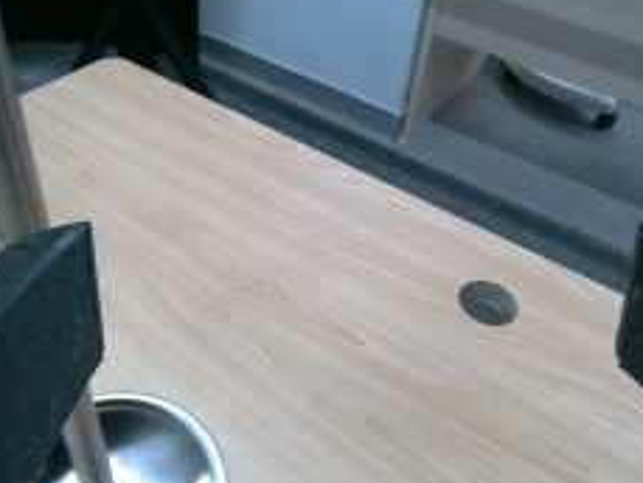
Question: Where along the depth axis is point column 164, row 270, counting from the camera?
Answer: 510 millimetres

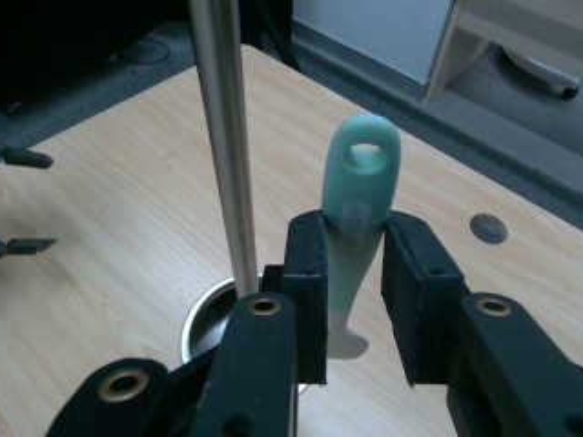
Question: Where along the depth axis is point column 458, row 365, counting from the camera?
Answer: 71 millimetres

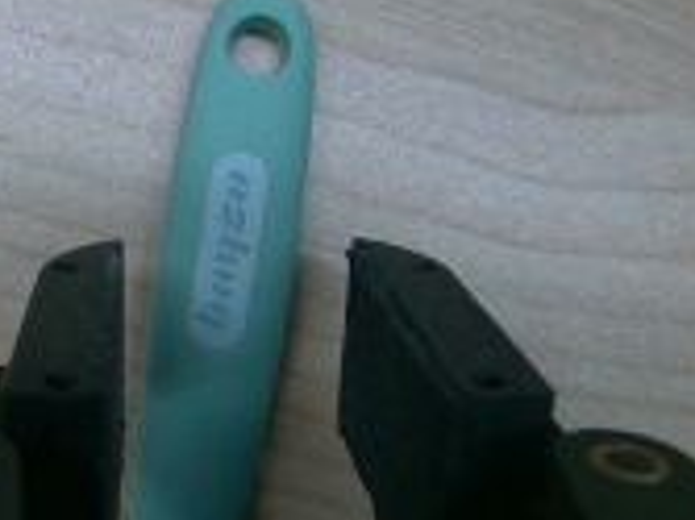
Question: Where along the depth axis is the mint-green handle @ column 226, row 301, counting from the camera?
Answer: 115 millimetres

